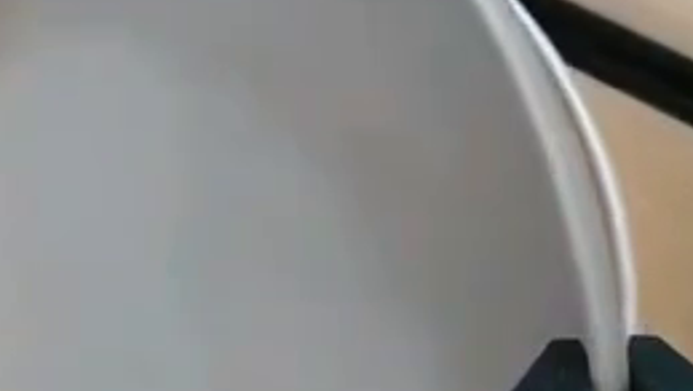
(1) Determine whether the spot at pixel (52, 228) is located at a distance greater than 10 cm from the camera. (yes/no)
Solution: Yes.
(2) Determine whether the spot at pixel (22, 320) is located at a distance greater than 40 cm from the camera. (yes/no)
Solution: No.
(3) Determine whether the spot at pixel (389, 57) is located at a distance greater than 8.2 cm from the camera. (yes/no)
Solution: Yes.
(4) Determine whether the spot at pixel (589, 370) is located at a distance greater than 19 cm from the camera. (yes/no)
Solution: No.
